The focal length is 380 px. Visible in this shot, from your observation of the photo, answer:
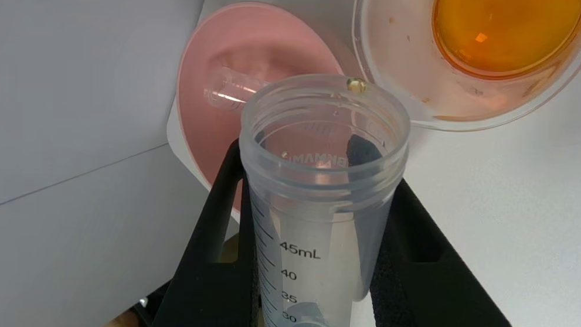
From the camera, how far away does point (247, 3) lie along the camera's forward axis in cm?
21.3

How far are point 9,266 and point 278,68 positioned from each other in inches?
13.97

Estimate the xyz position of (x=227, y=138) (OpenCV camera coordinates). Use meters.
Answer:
(-0.052, -0.021, 0.313)

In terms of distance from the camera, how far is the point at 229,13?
229 millimetres

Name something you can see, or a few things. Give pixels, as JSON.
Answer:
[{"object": "clear test tube", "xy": [322, 186]}]

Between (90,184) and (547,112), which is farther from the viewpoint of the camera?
(90,184)

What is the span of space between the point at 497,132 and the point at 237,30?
181mm

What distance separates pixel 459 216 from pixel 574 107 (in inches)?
3.83

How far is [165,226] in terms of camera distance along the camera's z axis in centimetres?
61.9

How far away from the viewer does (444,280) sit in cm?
7.4

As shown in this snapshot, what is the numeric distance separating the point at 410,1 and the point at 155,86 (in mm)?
246

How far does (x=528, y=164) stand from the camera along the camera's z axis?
235 mm

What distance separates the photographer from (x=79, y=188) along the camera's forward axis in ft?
1.26

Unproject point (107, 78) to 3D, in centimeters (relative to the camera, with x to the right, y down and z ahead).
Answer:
(-15.6, -7.2, 31.3)

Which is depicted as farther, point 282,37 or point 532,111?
point 282,37

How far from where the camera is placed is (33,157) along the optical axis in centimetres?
31.1

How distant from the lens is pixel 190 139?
0.29 meters

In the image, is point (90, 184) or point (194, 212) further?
point (194, 212)
